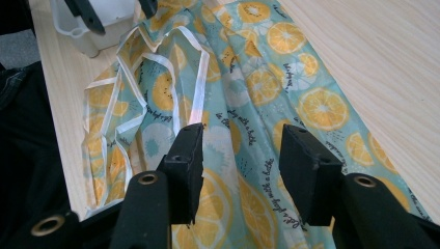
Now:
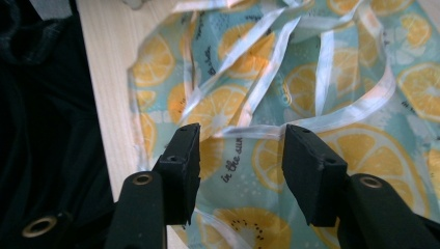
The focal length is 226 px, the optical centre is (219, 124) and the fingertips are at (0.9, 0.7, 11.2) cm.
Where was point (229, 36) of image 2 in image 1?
[160, 81]
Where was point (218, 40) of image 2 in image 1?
[153, 85]
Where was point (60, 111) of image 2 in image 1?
[24, 152]
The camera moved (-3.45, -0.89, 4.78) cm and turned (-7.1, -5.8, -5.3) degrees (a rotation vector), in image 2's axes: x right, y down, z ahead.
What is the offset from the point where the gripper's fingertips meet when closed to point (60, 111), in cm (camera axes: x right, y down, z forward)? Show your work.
In image 1: (24, 152)
Lens distortion: small
Corrected for the turn = (24, 152) rotated by (7.1, 5.8, 5.3) degrees = (61, 107)
Shift in y = 107 - 111 = -4 px, too small to triangulate
Depth by eye ~ 27.7 cm
Right of the camera ~ -19.7 cm
Down from the camera ~ -1.6 cm
Offset = (right, down, depth) - fingertips = (-19.7, -1.6, 27.7) - (0.9, 0.7, 11.2) = (-20.6, -2.3, 16.5) cm
Between the fingers? no
